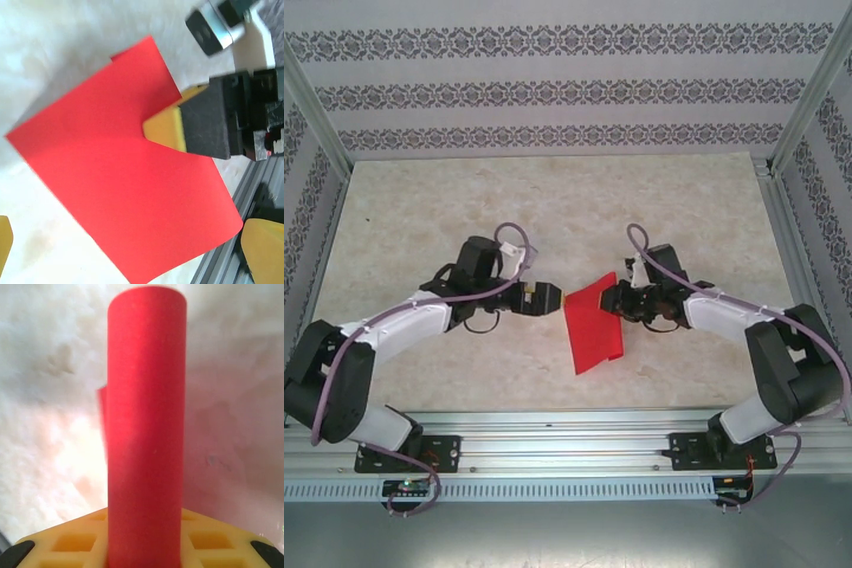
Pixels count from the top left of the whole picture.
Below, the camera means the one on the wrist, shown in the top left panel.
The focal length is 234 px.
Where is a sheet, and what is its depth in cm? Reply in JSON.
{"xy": [112, 177], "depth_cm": 19.4}
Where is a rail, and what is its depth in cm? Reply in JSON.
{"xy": [247, 195], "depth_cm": 44.2}
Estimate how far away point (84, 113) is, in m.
0.183
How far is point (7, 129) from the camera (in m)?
0.180
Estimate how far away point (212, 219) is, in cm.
20.8
